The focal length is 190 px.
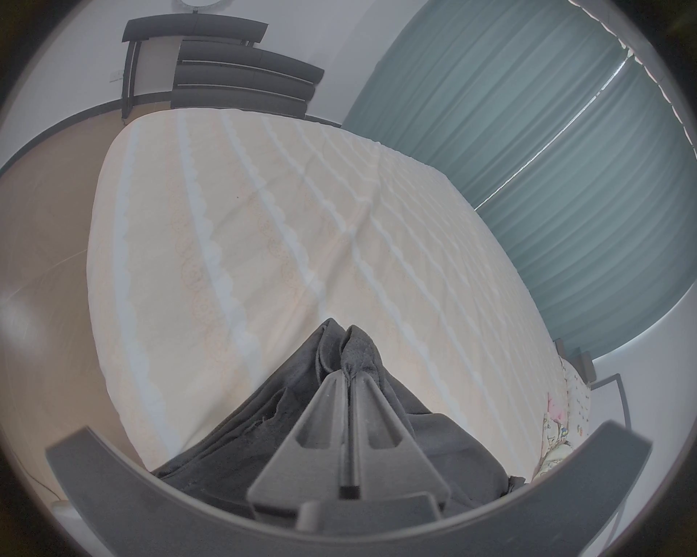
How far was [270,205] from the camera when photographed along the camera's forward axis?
0.643ft

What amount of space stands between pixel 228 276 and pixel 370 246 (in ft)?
0.566

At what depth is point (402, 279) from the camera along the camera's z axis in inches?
9.77

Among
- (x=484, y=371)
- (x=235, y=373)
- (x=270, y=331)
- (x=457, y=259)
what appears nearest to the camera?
(x=235, y=373)

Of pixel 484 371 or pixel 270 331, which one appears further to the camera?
pixel 484 371

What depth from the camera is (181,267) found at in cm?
11.8

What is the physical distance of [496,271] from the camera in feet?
1.800

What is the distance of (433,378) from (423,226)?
11.77 inches

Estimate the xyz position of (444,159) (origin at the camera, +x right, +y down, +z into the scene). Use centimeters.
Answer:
(80.0, -98.0, 129.6)

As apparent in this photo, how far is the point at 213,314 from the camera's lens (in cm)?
11.9

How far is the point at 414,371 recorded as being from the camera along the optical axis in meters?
0.184

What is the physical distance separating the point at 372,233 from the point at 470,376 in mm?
253

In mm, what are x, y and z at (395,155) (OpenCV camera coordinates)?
(184, -473, 634)

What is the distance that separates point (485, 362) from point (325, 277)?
30.6cm

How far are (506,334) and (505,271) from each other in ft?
1.424

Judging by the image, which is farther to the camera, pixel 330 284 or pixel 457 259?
pixel 457 259

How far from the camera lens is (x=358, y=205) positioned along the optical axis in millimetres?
284

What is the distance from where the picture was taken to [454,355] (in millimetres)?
228

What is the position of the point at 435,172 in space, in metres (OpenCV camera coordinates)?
(0.500, -0.605, 0.930)

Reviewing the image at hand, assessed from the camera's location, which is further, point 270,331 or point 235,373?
point 270,331

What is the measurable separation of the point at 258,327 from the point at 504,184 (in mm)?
1687

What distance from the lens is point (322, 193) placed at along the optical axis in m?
0.257

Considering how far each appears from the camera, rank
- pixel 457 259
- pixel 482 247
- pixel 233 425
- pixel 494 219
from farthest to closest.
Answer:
pixel 494 219 → pixel 482 247 → pixel 457 259 → pixel 233 425
